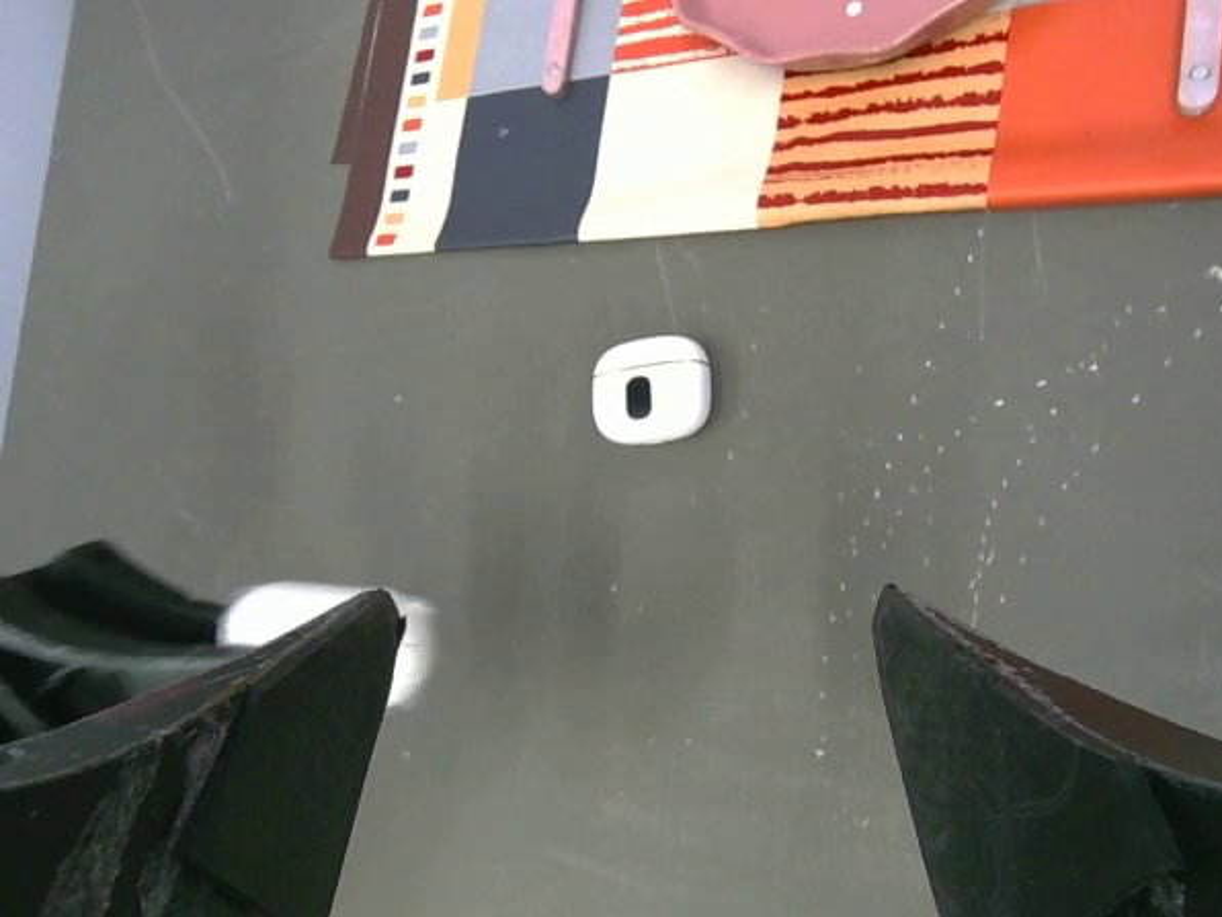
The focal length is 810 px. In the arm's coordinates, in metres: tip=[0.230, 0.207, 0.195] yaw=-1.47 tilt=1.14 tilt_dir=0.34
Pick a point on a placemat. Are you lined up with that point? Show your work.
Placemat: at (1046, 103)
Going straight down, the gripper lands at: (860, 640)
Offset right in the image ≈ 0.083 m
Offset up in the image ≈ 0.198 m
Image right, in the arm's axes = (cos(yaw), sin(yaw)) = (cos(-1.47), sin(-1.47)) = (0.101, -0.995)
Image up, in the arm's axes = (-sin(yaw), cos(yaw)) = (0.995, 0.101)
Move = offset right · image right + offset up · image up = 0.083 · (0.101, -0.995) + 0.198 · (0.995, 0.101) = (0.205, -0.063) m
Goal = tip + move = (0.230, 0.207) + (0.205, -0.063) = (0.435, 0.144) m
Length of the move = √(0.205² + (-0.063)²) = 0.214 m
Lined up (within 0.02 m)? 0.214 ≥ 0.02, so no
